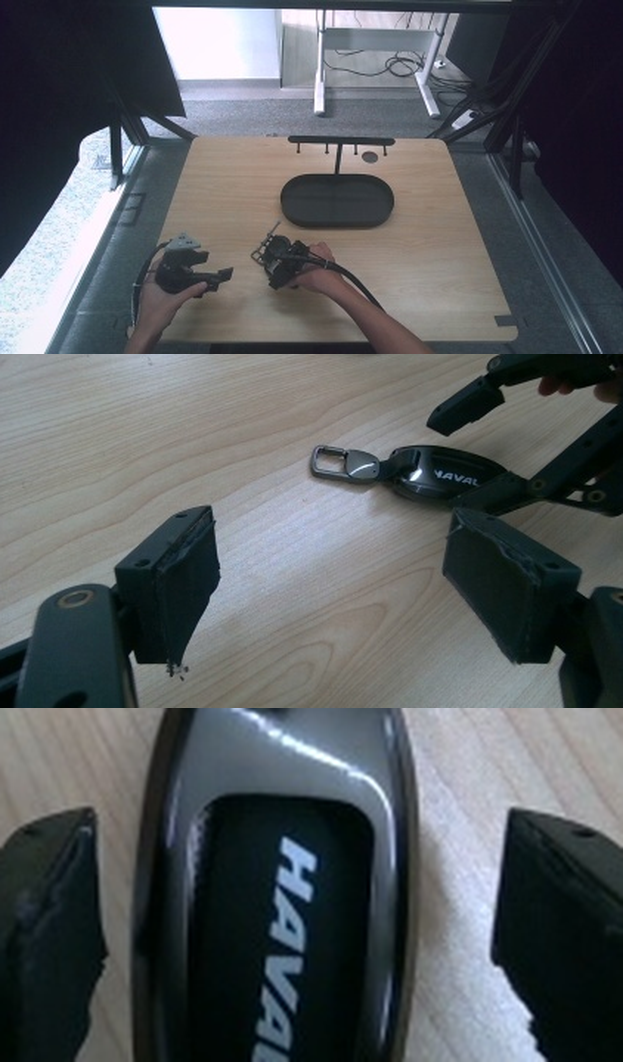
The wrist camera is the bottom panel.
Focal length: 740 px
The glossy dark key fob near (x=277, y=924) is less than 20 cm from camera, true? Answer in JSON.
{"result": true}
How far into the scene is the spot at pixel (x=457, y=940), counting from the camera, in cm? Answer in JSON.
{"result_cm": 12.6}
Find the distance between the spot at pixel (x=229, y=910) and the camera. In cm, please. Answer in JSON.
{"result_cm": 10.6}
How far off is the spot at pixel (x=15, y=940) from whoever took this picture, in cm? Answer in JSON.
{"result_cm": 6.6}
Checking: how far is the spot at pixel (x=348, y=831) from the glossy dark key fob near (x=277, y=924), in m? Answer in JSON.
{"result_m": 0.018}
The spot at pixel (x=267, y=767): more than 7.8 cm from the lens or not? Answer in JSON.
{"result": true}
